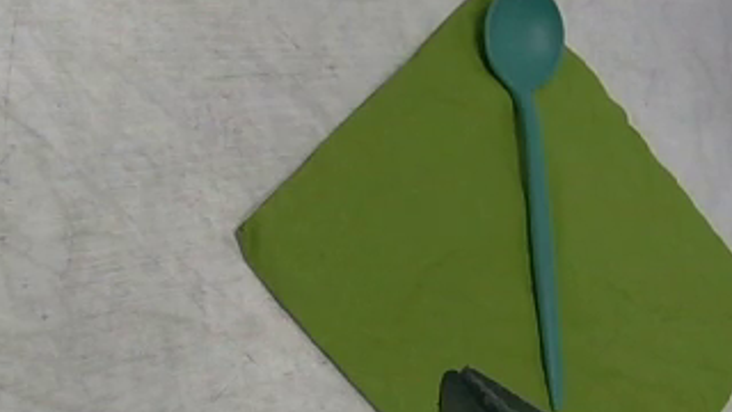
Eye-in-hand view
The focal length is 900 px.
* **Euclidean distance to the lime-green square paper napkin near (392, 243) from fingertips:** 192 mm
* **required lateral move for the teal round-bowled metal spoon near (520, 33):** right
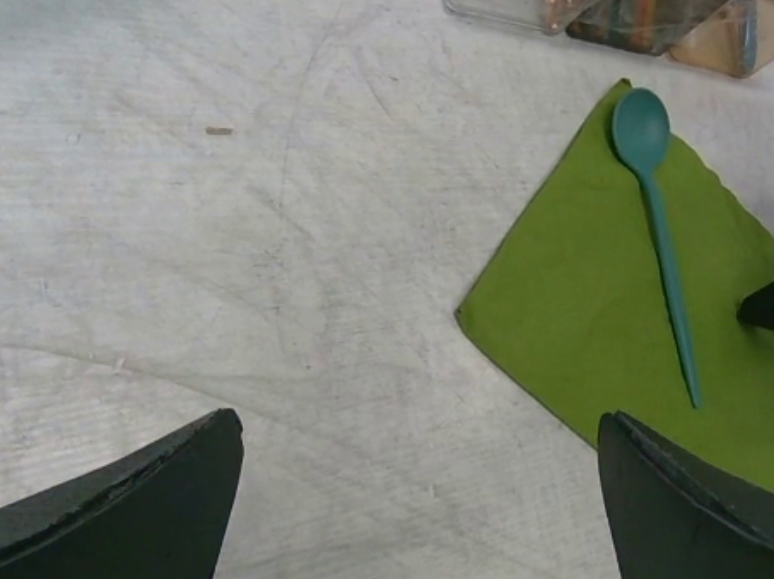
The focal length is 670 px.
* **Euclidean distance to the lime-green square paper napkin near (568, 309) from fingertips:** 194 mm
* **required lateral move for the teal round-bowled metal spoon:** right
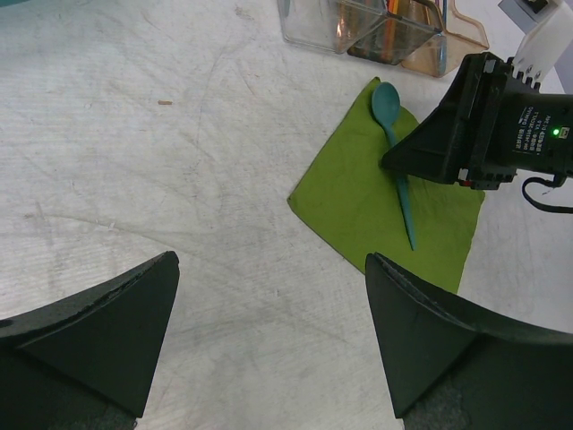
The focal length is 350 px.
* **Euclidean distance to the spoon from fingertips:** 293 mm
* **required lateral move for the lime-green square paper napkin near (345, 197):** right
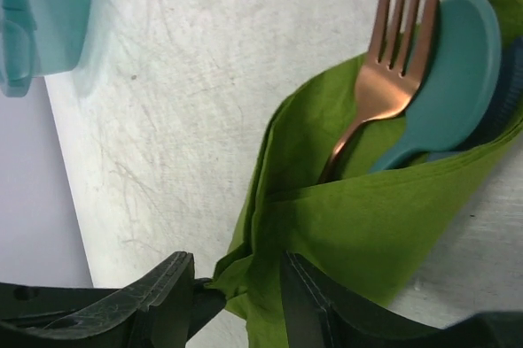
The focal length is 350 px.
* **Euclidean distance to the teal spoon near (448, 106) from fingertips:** 95 mm
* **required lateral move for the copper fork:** right
